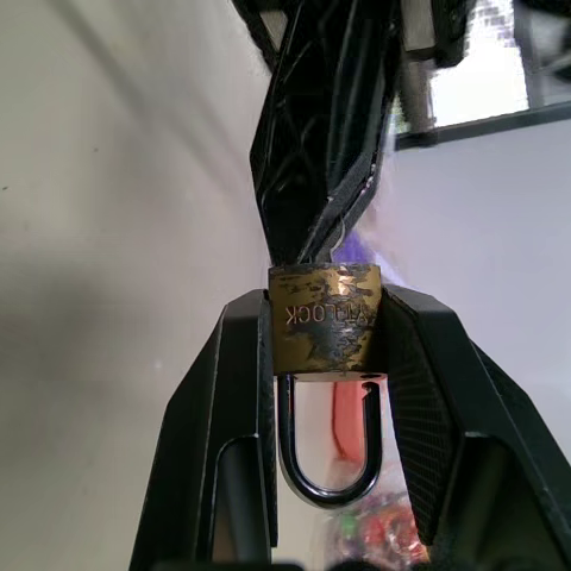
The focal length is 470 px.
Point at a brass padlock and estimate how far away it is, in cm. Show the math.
Location: (324, 334)
Opposite edges: (324, 264), (327, 372)
Span in the image = sqrt((327 - 324)^2 + (372 - 264)^2) = 108 px
Real span ≈ 2.1 cm
Depth = focal length * real span / span in the image = 470 * 2.1 / 108 = 9.1 cm
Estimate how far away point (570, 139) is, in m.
0.87
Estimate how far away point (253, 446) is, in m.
0.06
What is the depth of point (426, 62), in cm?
12.5
